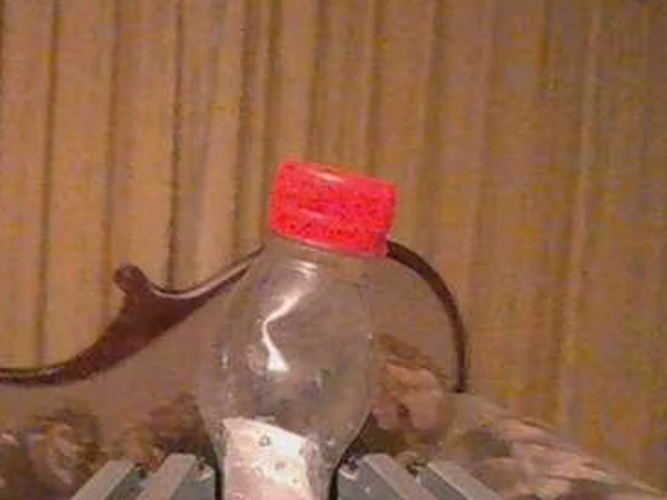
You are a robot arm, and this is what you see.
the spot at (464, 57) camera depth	2323 mm.
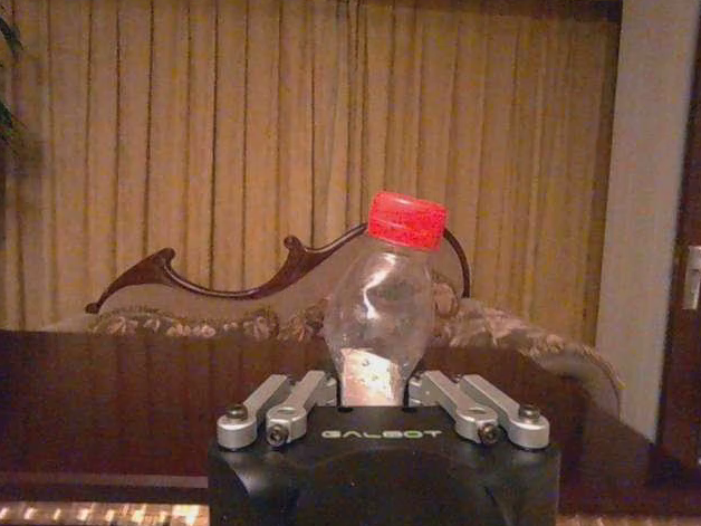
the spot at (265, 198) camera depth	2456 mm.
